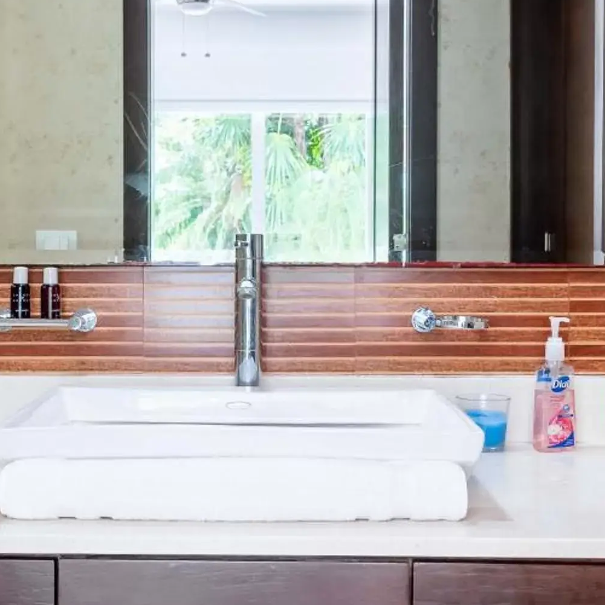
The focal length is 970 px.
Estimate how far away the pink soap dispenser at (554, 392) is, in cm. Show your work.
Endpoints: (554, 316), (554, 451)
Real size ≈ 21.1 cm
Size in pixels = 451 − 316 = 135 px
Distance from the camera = focal length × real size ÷ size in pixels = 970 × 21.1 ÷ 135 = 151.6 cm
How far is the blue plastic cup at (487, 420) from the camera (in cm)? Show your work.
Endpoints: (484, 394), (484, 451)
Real size ≈ 9.0 cm
Size in pixels = 451 − 394 = 57 px
Distance from the camera = focal length × real size ÷ size in pixels = 970 × 9.0 ÷ 57 = 153.2 cm
